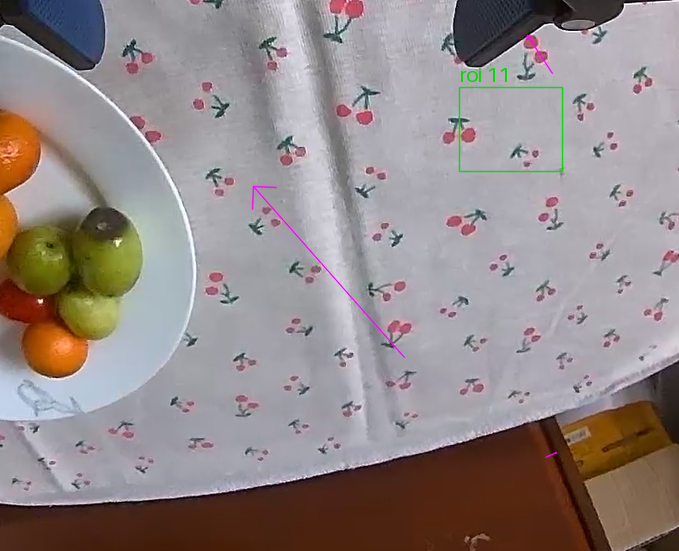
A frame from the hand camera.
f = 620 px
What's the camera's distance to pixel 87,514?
35.5 cm.
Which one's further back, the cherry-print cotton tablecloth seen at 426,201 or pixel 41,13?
The cherry-print cotton tablecloth seen at 426,201.
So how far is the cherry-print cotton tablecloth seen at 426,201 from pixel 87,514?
28.5 cm.
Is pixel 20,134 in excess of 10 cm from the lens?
Yep.
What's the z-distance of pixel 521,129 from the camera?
24.3 cm.
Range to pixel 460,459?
36.1 cm.
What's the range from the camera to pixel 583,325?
32.4 cm.
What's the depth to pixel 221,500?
35.9 cm.
